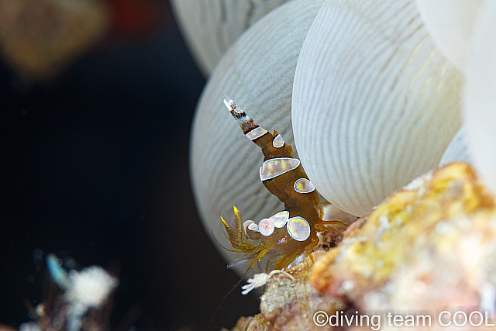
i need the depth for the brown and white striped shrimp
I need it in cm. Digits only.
4.2

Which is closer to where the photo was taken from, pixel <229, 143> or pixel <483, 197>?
pixel <483, 197>

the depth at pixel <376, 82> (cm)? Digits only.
3.6

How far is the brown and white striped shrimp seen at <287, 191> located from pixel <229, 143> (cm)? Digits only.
1.0

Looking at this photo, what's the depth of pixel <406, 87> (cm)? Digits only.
3.6

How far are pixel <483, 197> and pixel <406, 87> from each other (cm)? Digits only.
1.0

